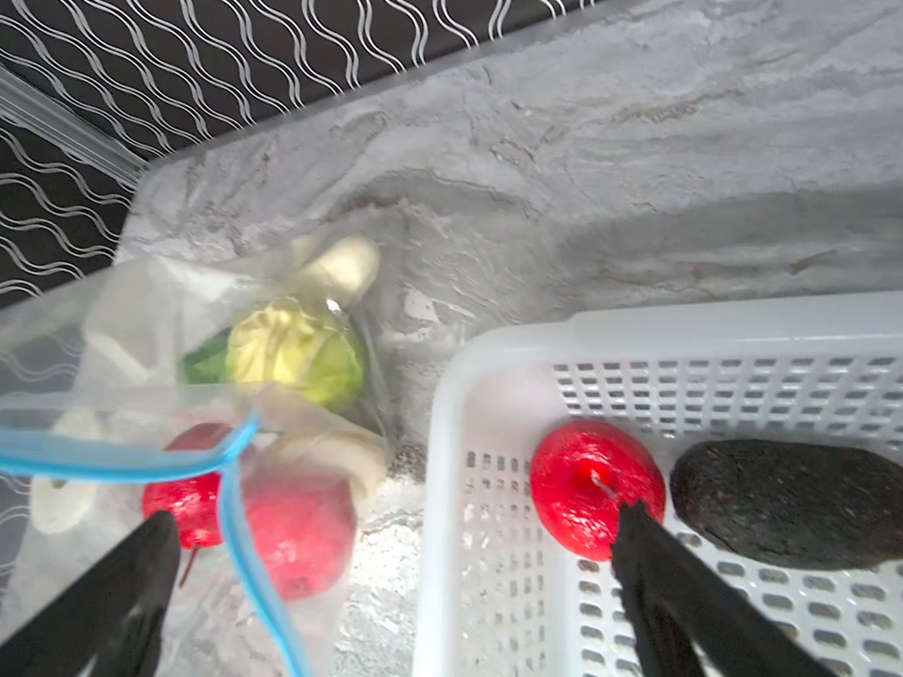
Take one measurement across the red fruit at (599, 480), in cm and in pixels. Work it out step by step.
True span: about 5.9 cm
Opposite edges: (543, 524), (643, 446)
Span in pixels = sqrt((643 - 543)^2 + (524 - 446)^2) = 127 px
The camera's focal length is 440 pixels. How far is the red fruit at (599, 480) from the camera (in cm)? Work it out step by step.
Distance = focal length * true span / span in pixels = 440 * 5.9 / 127 = 20.4 cm
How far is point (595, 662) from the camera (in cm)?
22.3
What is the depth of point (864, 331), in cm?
14.2
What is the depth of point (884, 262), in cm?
22.6
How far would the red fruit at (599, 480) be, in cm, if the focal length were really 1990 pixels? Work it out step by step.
Distance = focal length * true span / span in pixels = 1990 * 5.9 / 127 = 92.4 cm
